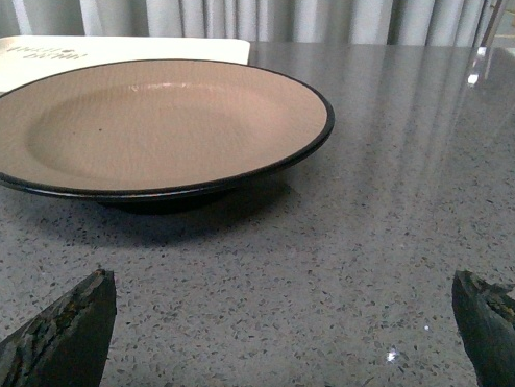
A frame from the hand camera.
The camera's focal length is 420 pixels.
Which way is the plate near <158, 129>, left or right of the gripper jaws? left
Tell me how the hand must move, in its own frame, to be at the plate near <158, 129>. left 0.070 meters, down 0.047 meters, forward 0.215 meters
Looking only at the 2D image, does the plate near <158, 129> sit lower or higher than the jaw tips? higher
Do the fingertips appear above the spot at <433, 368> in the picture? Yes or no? yes
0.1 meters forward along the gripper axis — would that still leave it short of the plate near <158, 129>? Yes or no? yes
